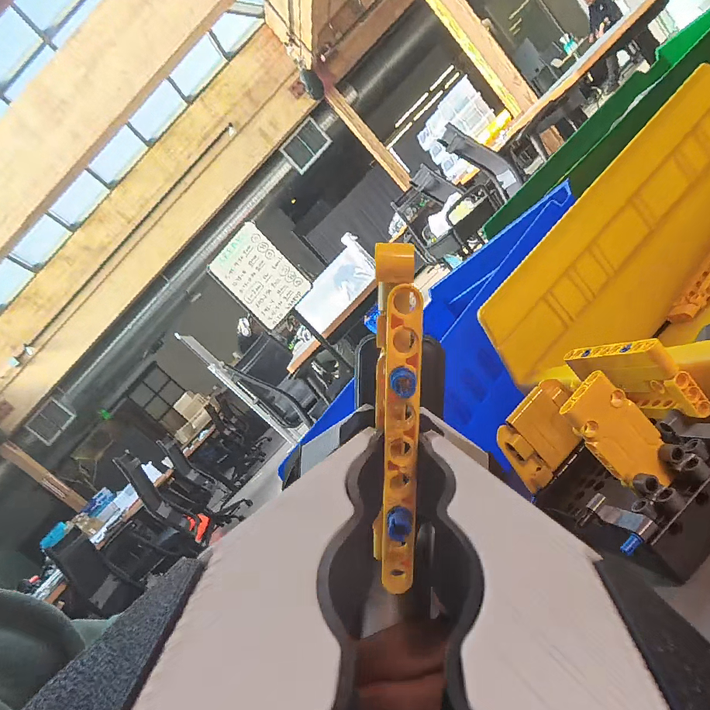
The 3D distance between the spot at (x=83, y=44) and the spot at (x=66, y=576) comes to 364 cm.
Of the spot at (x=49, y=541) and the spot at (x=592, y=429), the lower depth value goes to the spot at (x=592, y=429).
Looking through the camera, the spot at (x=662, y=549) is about 22 cm away.
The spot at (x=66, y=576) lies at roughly 321 cm from the camera.
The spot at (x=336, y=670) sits 7 cm from the camera.
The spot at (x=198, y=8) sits 506 cm from the camera.
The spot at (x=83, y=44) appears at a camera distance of 502 cm.
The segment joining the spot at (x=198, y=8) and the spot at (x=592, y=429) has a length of 543 cm.
